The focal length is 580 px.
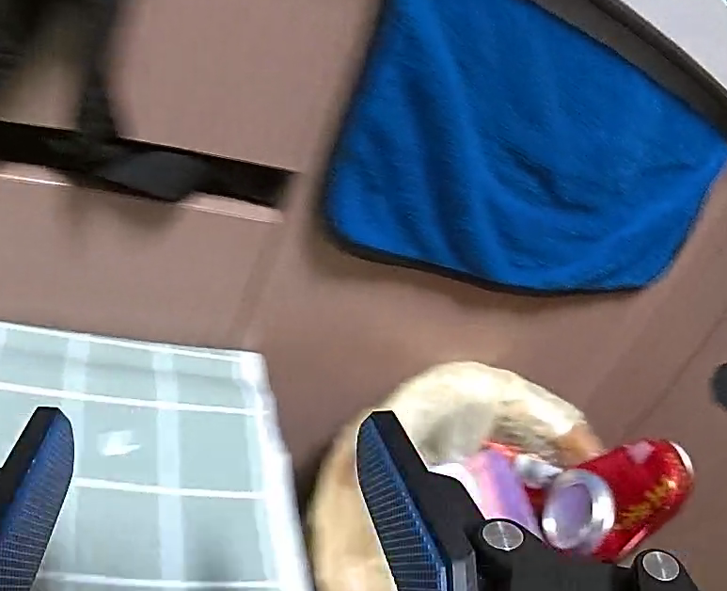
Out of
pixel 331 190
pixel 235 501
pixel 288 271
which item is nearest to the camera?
pixel 235 501

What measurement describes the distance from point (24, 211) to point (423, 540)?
25.2 centimetres

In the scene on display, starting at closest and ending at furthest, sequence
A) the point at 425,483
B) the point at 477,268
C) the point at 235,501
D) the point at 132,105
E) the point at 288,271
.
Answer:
the point at 425,483
the point at 132,105
the point at 235,501
the point at 288,271
the point at 477,268

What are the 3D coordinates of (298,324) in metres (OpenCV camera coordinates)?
(-0.040, 0.018, 0.356)

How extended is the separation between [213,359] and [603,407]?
1.392 ft

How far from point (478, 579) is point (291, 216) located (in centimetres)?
25.1

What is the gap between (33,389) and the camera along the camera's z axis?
25.2cm

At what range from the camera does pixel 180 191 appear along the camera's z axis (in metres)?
0.268

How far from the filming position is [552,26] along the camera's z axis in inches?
11.15

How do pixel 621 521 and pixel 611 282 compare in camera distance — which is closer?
pixel 621 521

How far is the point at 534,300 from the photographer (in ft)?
1.409

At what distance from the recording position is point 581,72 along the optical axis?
30.7 centimetres

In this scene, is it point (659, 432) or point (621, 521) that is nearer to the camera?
point (621, 521)

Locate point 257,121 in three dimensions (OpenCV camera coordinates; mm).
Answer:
(-49, -83, 266)

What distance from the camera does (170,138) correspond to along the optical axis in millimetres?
254

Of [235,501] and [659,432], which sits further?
[659,432]

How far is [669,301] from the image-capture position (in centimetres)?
50.8

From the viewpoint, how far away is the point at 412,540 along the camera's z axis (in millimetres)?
88

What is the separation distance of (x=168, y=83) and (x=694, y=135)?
1.233 ft

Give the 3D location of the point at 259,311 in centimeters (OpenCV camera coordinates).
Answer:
(-6.1, 0.9, 33.8)

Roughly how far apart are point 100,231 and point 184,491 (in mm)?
138

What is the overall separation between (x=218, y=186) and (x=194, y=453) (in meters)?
0.137

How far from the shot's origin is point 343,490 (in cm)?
32.6
